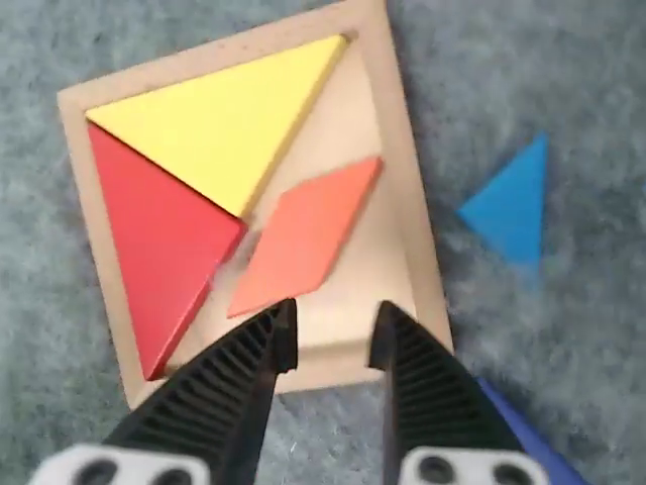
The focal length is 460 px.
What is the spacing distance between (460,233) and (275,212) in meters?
0.06

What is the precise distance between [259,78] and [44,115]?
92 millimetres

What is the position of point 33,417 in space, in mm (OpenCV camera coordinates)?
(-123, 78, 199)

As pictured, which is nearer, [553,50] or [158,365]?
[553,50]

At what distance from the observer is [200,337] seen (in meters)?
0.18

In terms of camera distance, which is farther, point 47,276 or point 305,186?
point 47,276

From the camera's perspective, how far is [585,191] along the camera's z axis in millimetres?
144

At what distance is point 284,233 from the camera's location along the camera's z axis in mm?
161

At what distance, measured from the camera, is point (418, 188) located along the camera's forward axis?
0.496 feet

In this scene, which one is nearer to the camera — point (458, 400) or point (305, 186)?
point (458, 400)

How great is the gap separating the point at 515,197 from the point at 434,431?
3.29 inches

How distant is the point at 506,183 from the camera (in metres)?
0.14

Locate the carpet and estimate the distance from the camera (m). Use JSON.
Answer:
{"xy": [565, 91], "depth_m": 0.143}

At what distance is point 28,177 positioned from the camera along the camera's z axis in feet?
0.61

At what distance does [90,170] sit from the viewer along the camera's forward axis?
17.1 cm

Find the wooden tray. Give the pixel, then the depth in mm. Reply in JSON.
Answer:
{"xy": [406, 152], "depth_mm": 150}

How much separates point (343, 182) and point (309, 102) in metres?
0.03

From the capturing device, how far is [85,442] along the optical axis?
195 mm

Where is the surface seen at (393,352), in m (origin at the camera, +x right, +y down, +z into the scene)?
(0.017, 0.026, 0.104)
